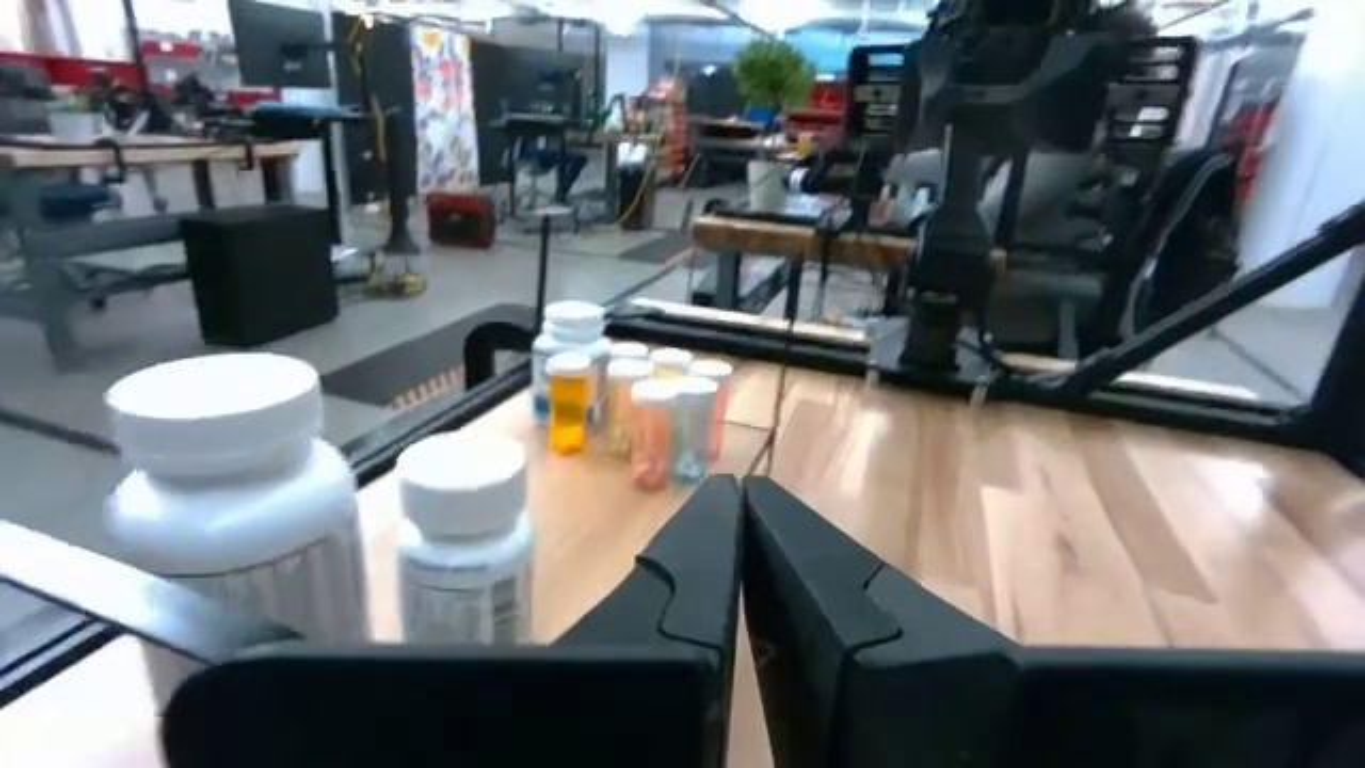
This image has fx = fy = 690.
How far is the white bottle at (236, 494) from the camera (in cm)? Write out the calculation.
Actual size ~ 8.0 cm
Endpoints: (236, 355), (236, 606)
Size in the image = 606 - 355 = 251 px
Distance = focal length * actual size / size in the image = 690 * 8.0 / 251 = 22.0 cm
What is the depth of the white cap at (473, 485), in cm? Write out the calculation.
Actual size ~ 4.4 cm
Endpoints: (399, 485), (525, 485)
Size in the image = 525 - 399 = 126 px
Distance = focal length * actual size / size in the image = 690 * 4.4 / 126 = 24.1 cm
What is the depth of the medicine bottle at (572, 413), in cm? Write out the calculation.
Actual size ~ 6.9 cm
Endpoints: (568, 352), (575, 452)
Size in the image = sqrt((575 - 568)**2 + (452 - 352)**2) = 100 px
Distance = focal length * actual size / size in the image = 690 * 6.9 / 100 = 47.6 cm
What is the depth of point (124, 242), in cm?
292.6
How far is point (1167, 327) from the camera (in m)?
0.650
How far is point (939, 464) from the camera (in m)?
0.583
